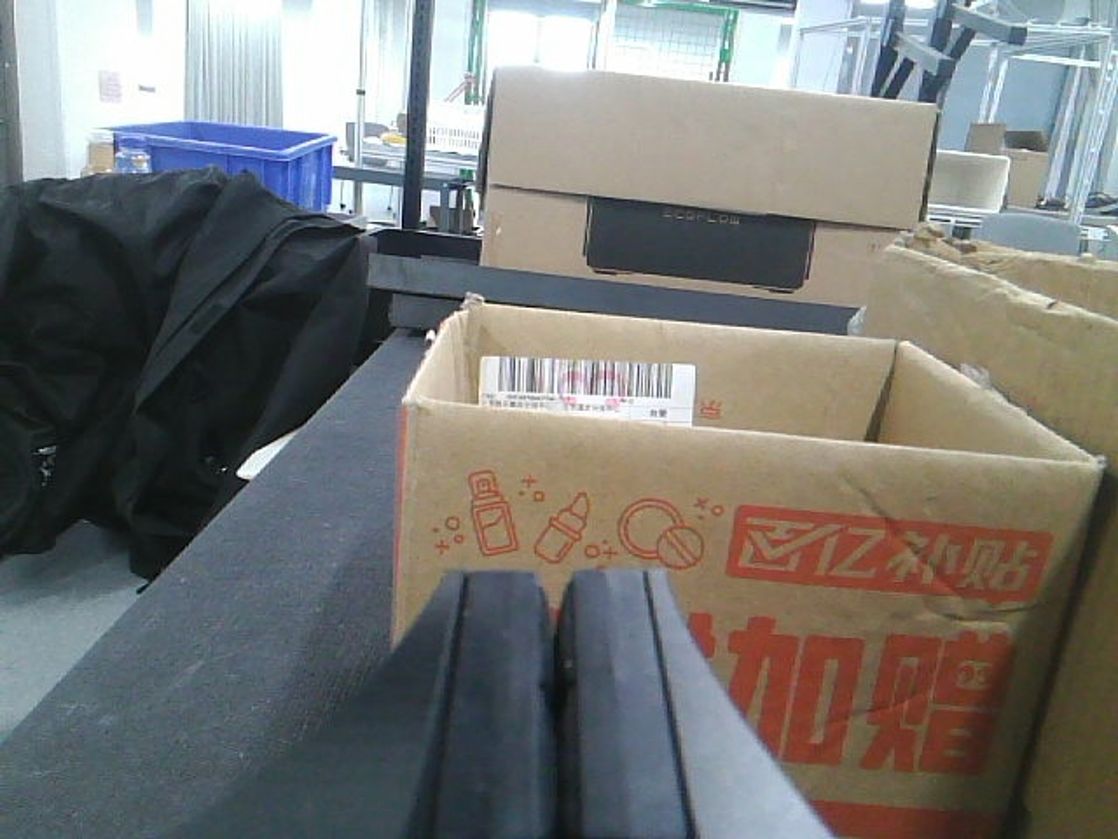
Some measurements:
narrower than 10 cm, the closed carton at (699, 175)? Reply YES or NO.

NO

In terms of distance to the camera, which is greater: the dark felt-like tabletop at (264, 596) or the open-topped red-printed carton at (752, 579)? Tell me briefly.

I'd go with the dark felt-like tabletop.

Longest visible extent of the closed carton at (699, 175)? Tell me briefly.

Approximately 45.9 cm.

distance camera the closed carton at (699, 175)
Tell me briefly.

Roughly 89.4 cm from the viewpoint.

